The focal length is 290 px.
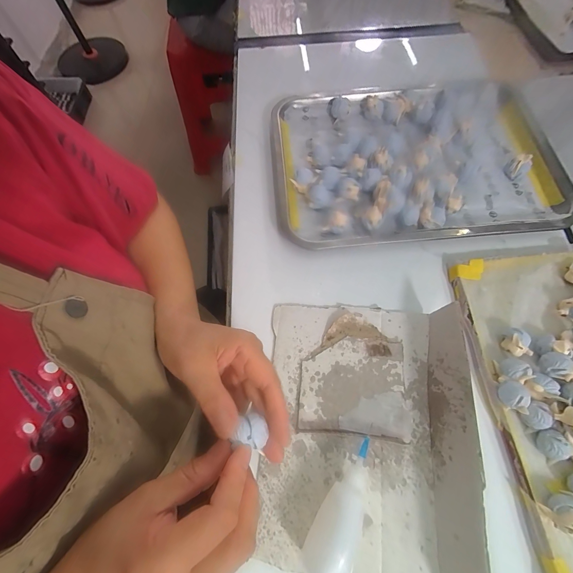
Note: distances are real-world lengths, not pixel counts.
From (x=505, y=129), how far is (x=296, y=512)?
0.533 metres

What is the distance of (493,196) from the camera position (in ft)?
1.240

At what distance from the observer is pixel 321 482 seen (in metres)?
0.248

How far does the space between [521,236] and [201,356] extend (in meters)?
0.378

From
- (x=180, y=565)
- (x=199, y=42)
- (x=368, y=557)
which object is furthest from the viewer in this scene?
(x=199, y=42)

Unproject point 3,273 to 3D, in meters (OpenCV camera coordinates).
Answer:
(-0.154, -0.006, 0.160)

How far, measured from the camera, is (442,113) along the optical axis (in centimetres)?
41.7

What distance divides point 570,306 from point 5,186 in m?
0.479

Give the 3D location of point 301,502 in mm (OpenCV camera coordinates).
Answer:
(13, 191, 241)

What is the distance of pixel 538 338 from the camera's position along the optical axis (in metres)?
0.285

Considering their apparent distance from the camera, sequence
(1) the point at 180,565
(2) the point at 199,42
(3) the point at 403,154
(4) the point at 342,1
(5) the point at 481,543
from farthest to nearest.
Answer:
(2) the point at 199,42
(4) the point at 342,1
(3) the point at 403,154
(5) the point at 481,543
(1) the point at 180,565

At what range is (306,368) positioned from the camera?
0.288m

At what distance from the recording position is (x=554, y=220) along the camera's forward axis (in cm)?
34.6

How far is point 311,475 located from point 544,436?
208 mm

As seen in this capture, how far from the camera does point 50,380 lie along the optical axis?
0.616 feet

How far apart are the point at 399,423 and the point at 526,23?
726 mm

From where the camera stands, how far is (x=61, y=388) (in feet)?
0.629

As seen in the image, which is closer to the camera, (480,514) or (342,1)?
(480,514)

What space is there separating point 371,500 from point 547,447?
0.524ft

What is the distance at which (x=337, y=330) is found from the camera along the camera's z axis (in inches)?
11.92

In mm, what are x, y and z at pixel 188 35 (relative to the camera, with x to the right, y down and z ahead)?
(-345, -878, 1094)

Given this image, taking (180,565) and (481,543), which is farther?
(481,543)

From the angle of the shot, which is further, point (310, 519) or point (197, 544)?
point (310, 519)
